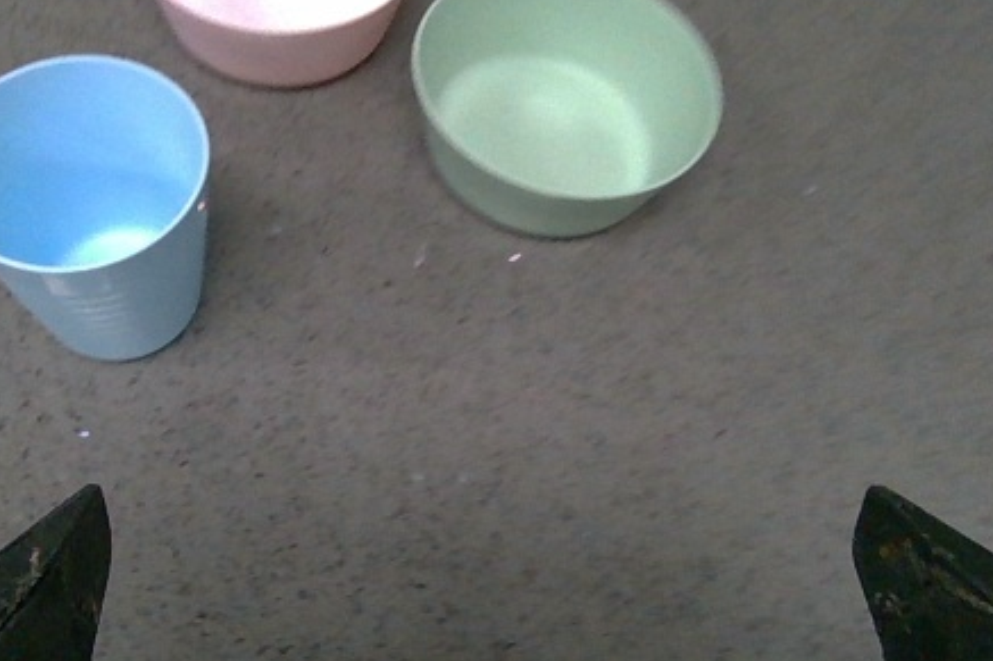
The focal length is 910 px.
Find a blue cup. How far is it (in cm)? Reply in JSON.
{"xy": [76, 162], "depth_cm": 30.3}
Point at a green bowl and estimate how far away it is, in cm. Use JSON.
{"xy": [569, 91], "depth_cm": 39.8}
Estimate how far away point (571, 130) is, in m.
0.39
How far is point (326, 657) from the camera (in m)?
0.28
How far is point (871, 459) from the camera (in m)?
0.33
